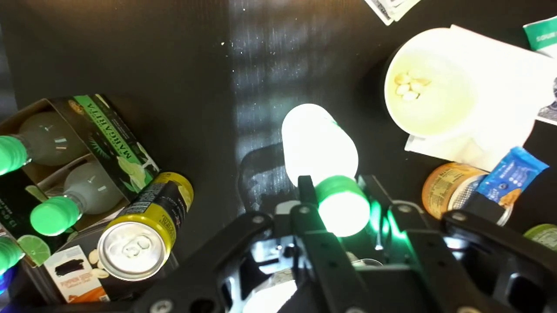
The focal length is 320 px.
<question>What distance is the point at [93, 285] from the camera at?
a: 0.672 m
b: 1.064 m
c: 1.685 m
d: 0.425 m</question>
<answer>d</answer>
<question>Which has more distance from the camera: the orange-labelled tin at [439, 191] or the box at [113, 138]?
a: the orange-labelled tin
b: the box</question>
<answer>a</answer>
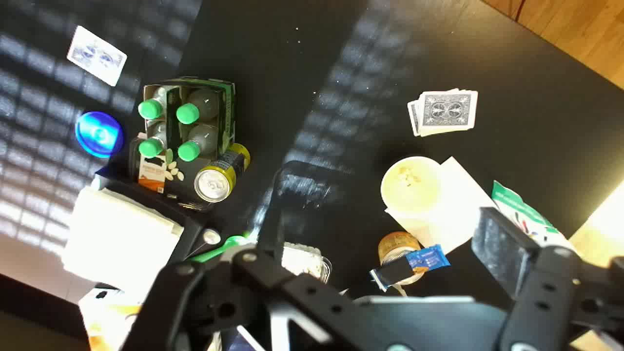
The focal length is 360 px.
<question>What distance is the blue disc at [99, 134] from the camera at?
a: 0.370 m
b: 0.677 m
c: 0.203 m</question>
<answer>b</answer>
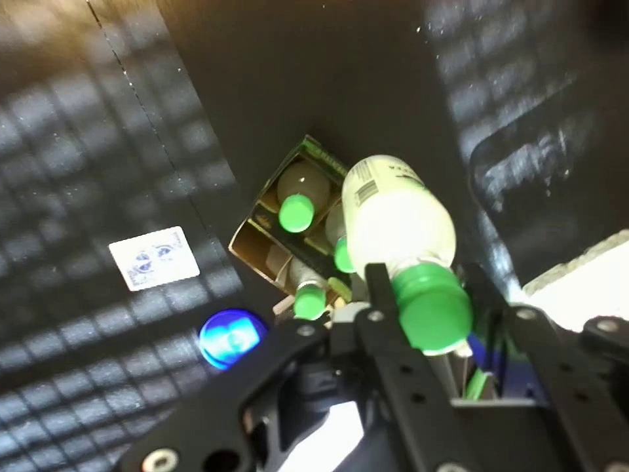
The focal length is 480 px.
<question>What distance is the bottle at [398, 213] from the camera at?
a: 0.199 m
b: 0.301 m
c: 0.131 m</question>
<answer>a</answer>
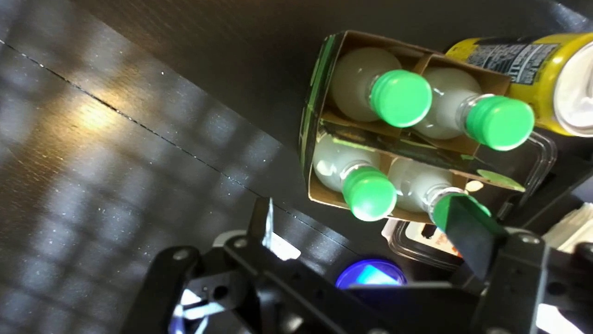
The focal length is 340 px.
<question>What distance is the point at [387, 316] from the camera at?
a: 0.162 m
b: 0.079 m</question>
<answer>b</answer>
